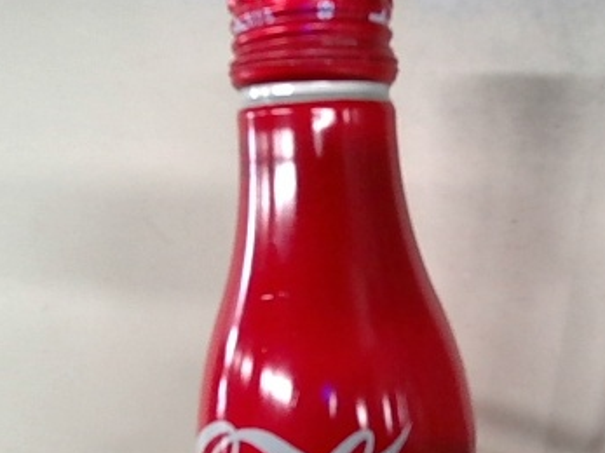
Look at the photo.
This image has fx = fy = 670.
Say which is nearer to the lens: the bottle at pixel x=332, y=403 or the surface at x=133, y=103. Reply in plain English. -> The bottle at pixel x=332, y=403 is nearer.
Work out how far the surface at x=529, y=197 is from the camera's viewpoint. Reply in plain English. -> Somewhere near 17.0 cm.
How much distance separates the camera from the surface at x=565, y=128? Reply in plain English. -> I'd say 16.5 cm.
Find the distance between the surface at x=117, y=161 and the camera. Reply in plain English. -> 21.3 cm.
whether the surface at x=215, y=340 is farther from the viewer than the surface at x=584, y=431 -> no
